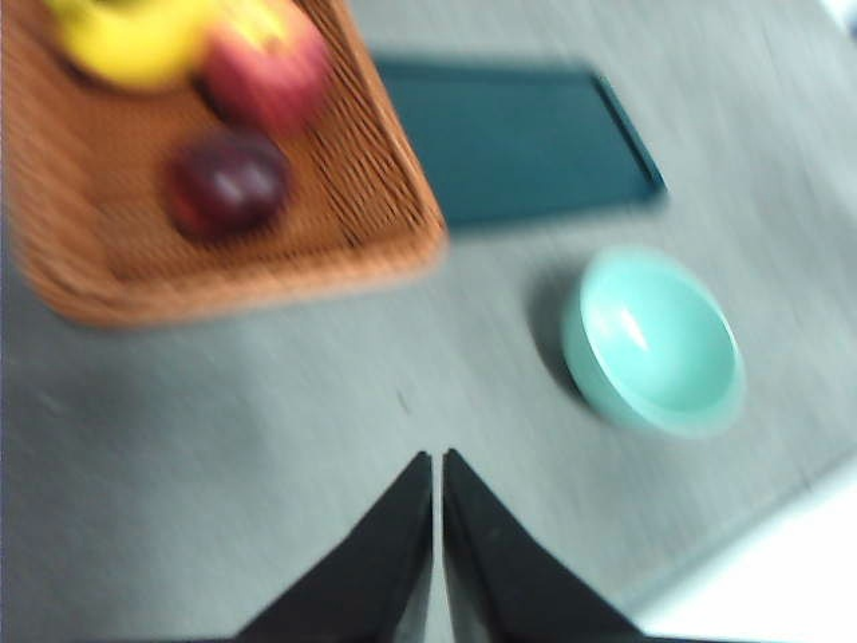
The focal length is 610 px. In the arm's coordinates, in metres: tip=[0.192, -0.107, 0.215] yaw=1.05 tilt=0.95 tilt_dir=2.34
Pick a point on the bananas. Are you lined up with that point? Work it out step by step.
Bananas: at (130, 39)
Spot straight below the gripper: (286, 593)
Offset right in the image ≈ -0.122 m
Offset up in the image ≈ 0.251 m
Image right, in the arm's axes = (cos(yaw), sin(yaw)) = (cos(1.05), sin(1.05)) = (0.498, 0.867)
Image up, in the arm's axes = (-sin(yaw), cos(yaw)) = (-0.867, 0.498)
Move = offset right × image right + offset up × image up = -0.122 × (0.498, 0.867) + 0.251 × (-0.867, 0.498) = (-0.278, 0.019) m
Goal = tip + move = (0.192, -0.107) + (-0.278, 0.019) = (-0.086, -0.088) m
Length of the move = √((-0.278)² + 0.019²) = 0.279 m
Lined up (within 0.02 m)? 0.279 ≥ 0.02, so no
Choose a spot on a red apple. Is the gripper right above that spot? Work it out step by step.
Red apple: at (265, 71)
Spot straight below the gripper: (286, 593)
Offset right in the image ≈ -0.053 m
Offset up in the image ≈ 0.244 m
Image right, in the arm's axes = (cos(yaw), sin(yaw)) = (cos(1.05), sin(1.05)) = (0.498, 0.867)
Image up, in the arm's axes = (-sin(yaw), cos(yaw)) = (-0.867, 0.498)
Move = offset right × image right + offset up × image up = -0.053 × (0.498, 0.867) + 0.244 × (-0.867, 0.498) = (-0.238, 0.076) m
Goal = tip + move = (0.192, -0.107) + (-0.238, 0.076) = (-0.046, -0.031) m
Length of the move = √((-0.238)² + 0.076²) = 0.250 m
Lined up (within 0.02 m)? 0.250 ≥ 0.02, so no
